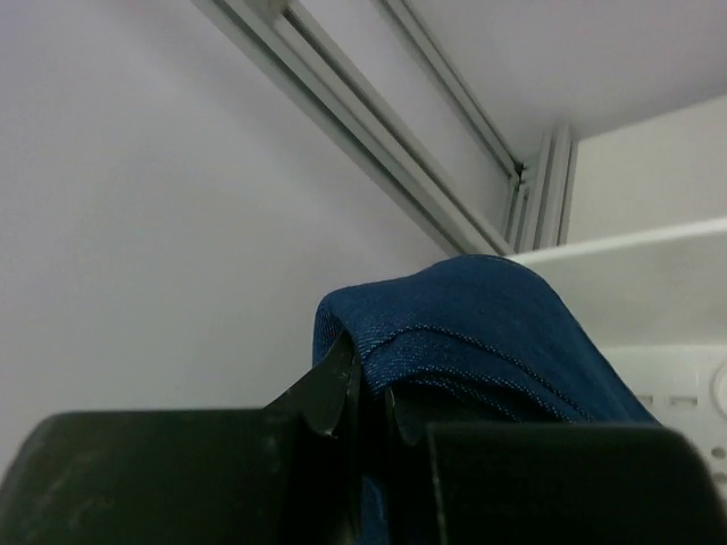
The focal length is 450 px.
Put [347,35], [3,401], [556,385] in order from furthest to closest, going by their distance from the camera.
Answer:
[347,35] → [3,401] → [556,385]

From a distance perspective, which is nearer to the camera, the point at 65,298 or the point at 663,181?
the point at 65,298

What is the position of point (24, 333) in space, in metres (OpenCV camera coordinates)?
(-0.221, 0.039, 0.281)

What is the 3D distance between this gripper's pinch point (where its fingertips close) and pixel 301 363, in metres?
0.284

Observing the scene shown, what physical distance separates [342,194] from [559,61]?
1.194 ft

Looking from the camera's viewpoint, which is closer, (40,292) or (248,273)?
(40,292)

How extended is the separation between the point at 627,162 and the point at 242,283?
0.517 m

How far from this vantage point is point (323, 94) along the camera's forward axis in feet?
1.059

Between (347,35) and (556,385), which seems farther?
(347,35)

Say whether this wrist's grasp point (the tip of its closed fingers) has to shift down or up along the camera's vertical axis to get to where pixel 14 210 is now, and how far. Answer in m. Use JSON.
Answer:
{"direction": "up", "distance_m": 0.060}

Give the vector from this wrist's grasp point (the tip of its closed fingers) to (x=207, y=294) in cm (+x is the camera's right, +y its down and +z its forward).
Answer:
(-13.4, -0.2, 21.5)

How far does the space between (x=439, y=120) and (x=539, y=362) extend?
59.0 cm

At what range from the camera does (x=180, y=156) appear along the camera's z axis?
0.360m

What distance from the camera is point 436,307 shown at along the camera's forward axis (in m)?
0.112

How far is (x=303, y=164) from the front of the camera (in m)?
0.442

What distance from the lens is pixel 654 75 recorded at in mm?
562

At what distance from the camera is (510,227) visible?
2.206ft

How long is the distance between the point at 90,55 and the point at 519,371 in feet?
1.228

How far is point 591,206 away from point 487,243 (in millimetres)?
236

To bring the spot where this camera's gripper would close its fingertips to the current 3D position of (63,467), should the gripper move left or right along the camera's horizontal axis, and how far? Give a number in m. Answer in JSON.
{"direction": "left", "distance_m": 0.023}

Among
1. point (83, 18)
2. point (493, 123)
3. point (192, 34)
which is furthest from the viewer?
point (493, 123)

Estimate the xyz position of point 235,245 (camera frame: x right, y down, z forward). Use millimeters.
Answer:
(-116, -24, 385)

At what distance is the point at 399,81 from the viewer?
0.582 meters

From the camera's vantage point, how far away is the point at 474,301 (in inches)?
4.52

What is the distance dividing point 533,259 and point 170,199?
304mm

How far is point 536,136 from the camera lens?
701mm

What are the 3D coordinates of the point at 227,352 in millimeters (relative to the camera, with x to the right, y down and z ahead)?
(-118, 66, 370)
